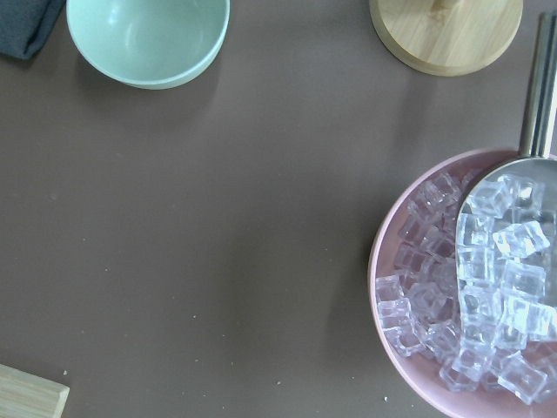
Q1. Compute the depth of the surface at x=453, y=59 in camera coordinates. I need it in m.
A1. 0.385 m

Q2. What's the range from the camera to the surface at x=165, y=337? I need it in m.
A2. 0.365 m

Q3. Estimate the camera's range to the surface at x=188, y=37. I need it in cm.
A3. 38.0 cm

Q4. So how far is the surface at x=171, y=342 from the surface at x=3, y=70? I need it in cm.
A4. 30.3 cm

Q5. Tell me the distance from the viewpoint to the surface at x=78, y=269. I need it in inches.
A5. 14.5 in

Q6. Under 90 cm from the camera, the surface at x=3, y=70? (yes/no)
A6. yes

